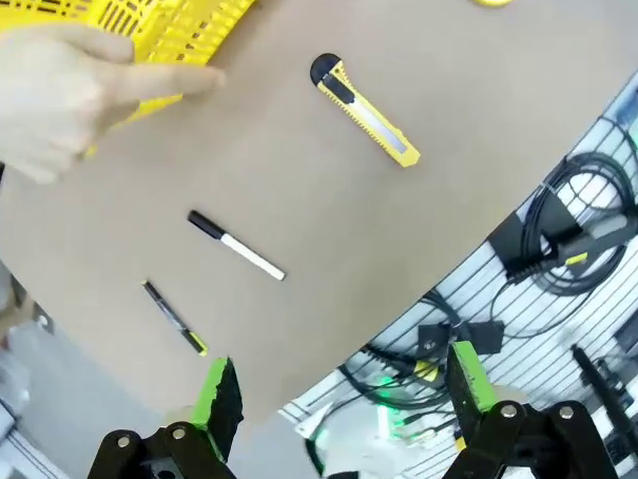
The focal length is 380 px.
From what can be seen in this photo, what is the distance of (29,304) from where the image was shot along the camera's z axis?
5.674ft

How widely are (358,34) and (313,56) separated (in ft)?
0.169

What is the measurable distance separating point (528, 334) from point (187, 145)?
615 mm

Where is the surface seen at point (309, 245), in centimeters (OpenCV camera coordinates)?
(-1.1, 0.7, 43.6)

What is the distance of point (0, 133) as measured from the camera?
0.438ft

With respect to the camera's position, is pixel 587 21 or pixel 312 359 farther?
pixel 312 359

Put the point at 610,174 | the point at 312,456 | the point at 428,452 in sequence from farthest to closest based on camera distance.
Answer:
the point at 312,456, the point at 428,452, the point at 610,174

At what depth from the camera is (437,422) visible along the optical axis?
24.56 inches

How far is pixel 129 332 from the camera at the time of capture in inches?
20.93

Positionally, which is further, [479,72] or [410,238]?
[410,238]

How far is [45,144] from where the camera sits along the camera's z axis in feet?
0.490

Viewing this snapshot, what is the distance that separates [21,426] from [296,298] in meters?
3.718

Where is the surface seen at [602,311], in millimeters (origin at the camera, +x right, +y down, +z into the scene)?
(517, 130, 552)

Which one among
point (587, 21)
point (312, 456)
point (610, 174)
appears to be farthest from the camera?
point (312, 456)

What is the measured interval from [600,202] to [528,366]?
0.325 m

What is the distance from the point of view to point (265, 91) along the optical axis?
384 millimetres

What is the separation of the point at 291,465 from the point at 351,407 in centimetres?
152.2

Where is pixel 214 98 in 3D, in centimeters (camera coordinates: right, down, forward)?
(-11.5, -15.6, 39.3)

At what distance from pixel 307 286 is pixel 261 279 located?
0.190ft

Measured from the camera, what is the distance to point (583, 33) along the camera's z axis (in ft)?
0.995

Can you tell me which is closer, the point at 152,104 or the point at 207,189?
the point at 152,104

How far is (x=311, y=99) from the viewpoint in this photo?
380mm

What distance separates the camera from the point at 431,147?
1.242 ft
